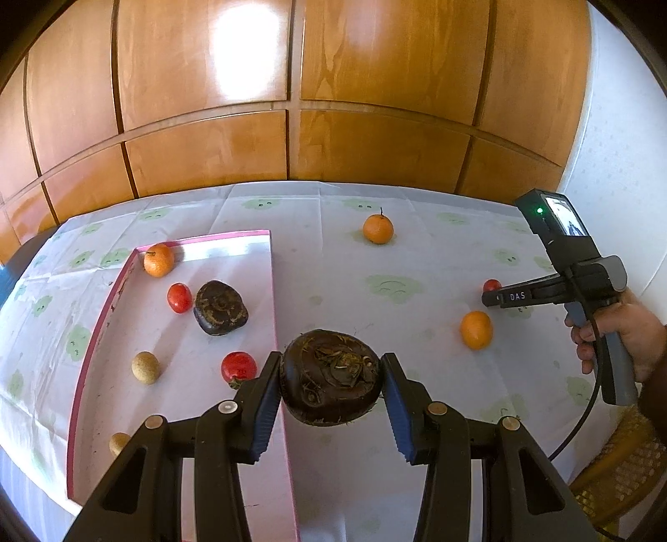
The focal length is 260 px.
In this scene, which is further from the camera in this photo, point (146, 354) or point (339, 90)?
point (339, 90)

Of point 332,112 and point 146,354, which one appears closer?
point 146,354

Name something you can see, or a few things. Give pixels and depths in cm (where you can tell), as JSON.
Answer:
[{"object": "mandarin", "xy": [159, 259], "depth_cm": 24.0}, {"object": "wicker seat", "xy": [625, 471]}, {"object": "pink-rimmed tray", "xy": [273, 292]}]

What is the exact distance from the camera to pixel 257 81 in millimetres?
331

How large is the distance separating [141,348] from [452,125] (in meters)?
0.634

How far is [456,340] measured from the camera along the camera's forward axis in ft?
0.778

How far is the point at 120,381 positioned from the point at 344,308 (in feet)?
0.774

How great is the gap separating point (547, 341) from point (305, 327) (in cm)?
30.5

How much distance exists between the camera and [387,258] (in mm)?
319

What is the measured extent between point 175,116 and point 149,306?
391 mm

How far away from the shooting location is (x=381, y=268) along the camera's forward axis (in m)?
0.305

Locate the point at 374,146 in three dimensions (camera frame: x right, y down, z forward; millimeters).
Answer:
(85, -286, 450)

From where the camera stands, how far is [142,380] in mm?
159

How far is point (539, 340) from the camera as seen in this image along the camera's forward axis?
23.8cm

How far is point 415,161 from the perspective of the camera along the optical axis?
47.6cm

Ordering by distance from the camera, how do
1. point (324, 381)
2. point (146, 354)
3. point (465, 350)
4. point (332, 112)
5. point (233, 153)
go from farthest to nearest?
point (233, 153), point (332, 112), point (465, 350), point (146, 354), point (324, 381)

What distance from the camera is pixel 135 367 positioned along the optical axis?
15.8cm

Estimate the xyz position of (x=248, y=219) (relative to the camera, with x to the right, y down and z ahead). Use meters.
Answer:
(-0.124, -0.106, 0.358)
